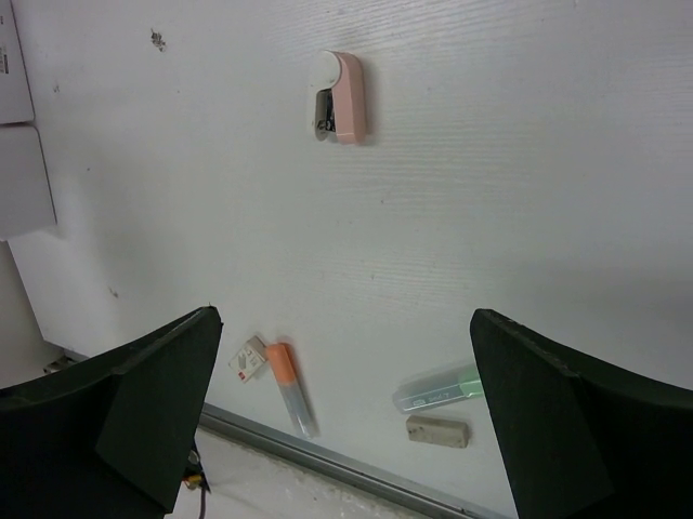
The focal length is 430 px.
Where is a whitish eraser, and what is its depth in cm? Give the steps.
Location: (251, 357)
Edges: (240, 350), (259, 368)
Size in the image = sqrt((259 - 240)^2 + (368 - 350)^2) = 26 px
True size ≈ 2.9 cm
Depth = focal length * true size / size in the image = 430 * 2.9 / 26 = 48.0 cm
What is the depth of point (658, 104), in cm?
23.4
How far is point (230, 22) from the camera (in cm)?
35.5
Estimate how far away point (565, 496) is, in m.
0.09
